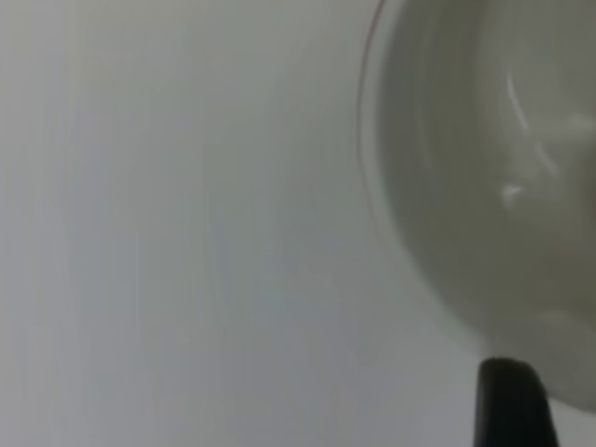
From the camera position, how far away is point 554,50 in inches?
8.12

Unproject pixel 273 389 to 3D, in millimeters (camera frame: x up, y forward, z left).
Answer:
(-52, 274, 7)

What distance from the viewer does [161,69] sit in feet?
0.842

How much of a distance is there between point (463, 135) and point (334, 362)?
0.271ft

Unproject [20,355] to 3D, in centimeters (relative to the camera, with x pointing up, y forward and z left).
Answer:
(-4.7, 31.9, 9.7)

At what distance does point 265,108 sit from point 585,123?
0.087m

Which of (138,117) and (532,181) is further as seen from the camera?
(138,117)

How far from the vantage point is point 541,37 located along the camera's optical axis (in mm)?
206

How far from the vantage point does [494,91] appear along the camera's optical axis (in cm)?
21.5

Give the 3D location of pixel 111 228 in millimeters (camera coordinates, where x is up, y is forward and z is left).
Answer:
(-2, 283, 59)

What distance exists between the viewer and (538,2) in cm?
20.4

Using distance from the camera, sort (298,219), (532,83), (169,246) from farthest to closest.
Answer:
(169,246) > (298,219) > (532,83)

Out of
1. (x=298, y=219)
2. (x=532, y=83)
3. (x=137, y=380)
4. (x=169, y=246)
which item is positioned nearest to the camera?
(x=532, y=83)

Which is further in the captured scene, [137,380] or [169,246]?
[137,380]

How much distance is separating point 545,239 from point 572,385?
0.131 feet

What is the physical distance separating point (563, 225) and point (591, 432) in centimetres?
5.9

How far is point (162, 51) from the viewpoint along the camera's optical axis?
0.255 meters

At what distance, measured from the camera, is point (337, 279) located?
0.252 metres

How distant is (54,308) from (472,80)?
16.7 centimetres

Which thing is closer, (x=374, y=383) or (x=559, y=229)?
(x=559, y=229)

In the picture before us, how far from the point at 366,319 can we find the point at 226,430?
69mm

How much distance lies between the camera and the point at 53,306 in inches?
11.99

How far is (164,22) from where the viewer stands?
0.825ft
